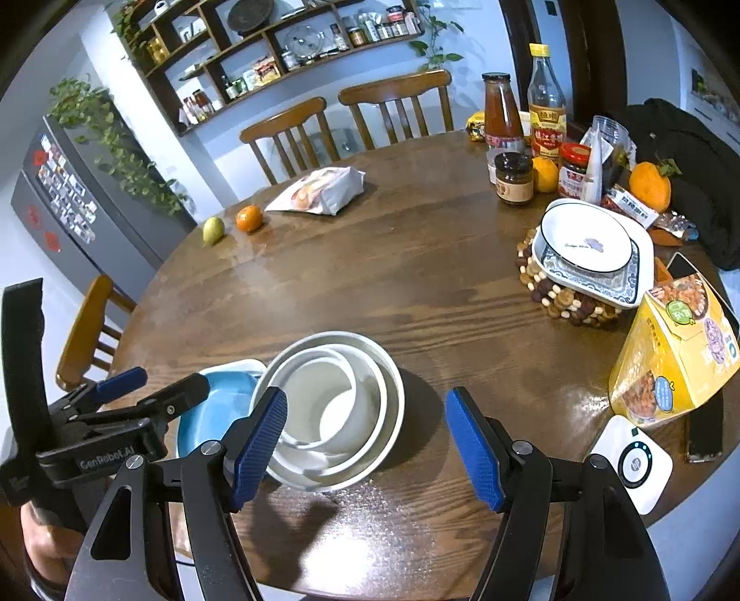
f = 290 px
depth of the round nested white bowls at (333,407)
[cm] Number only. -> 27.4
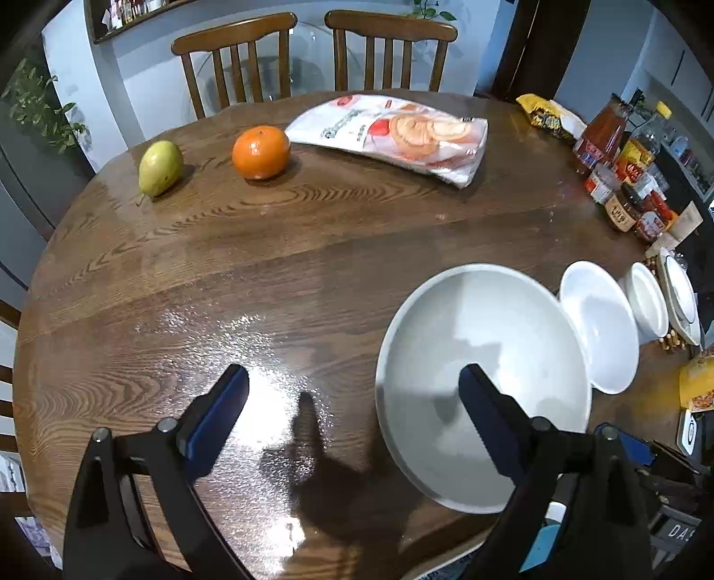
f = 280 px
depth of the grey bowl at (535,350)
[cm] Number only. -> 16.3
